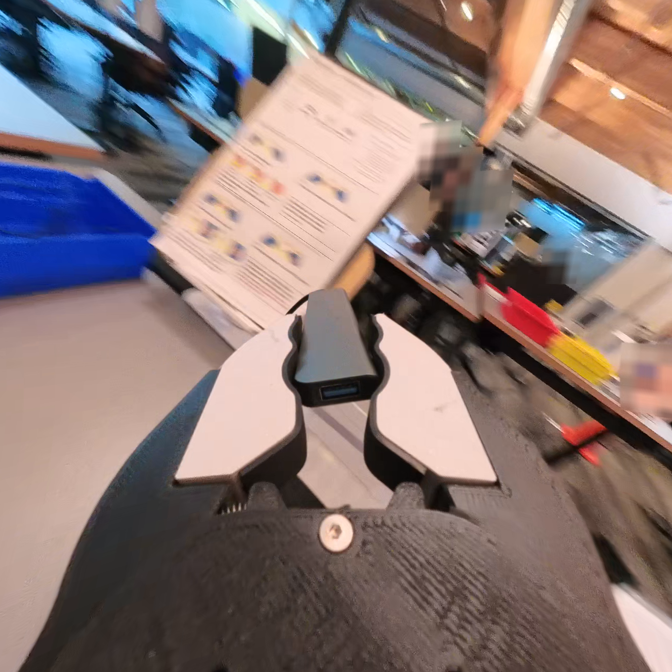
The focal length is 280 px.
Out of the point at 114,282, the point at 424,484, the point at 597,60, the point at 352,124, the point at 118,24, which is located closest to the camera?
the point at 424,484

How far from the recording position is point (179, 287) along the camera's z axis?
1.949 feet

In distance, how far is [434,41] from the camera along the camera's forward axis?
4.931 metres

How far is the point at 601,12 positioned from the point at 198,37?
220.21 inches

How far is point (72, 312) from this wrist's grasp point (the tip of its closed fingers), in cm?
50.3

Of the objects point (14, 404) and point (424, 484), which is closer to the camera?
point (424, 484)

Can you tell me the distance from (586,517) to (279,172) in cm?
279.6

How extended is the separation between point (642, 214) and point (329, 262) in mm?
7286

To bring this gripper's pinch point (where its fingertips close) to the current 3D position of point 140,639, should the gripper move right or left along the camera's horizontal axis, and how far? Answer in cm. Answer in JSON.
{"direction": "left", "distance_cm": 2.7}

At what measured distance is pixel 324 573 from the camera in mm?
45

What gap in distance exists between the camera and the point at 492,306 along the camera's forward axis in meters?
1.662

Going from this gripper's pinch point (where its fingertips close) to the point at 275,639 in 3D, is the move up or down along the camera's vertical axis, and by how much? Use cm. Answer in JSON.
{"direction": "down", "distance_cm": 5.0}

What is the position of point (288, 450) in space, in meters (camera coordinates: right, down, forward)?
(-0.012, 0.029, 0.071)

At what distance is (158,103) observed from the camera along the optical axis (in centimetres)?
419.3

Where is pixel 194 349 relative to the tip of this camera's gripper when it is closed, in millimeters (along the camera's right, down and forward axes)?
(-250, 32, 354)

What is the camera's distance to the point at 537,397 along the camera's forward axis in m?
3.142

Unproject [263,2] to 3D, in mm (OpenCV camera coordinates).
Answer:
(-1250, -5734, 4854)

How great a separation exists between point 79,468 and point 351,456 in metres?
0.366

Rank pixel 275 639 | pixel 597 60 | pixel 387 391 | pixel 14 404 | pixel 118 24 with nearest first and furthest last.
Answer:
pixel 275 639, pixel 387 391, pixel 14 404, pixel 118 24, pixel 597 60

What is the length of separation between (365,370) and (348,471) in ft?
1.406

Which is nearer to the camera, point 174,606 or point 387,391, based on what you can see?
point 174,606

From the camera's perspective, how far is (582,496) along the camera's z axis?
6.957 ft

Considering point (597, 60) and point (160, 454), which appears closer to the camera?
point (160, 454)

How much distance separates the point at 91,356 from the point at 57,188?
36.4 centimetres

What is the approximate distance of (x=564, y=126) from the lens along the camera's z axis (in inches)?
196.55

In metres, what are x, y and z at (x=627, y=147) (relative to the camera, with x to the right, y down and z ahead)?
(4.804, -3.104, 4.643)

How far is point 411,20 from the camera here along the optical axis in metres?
4.937
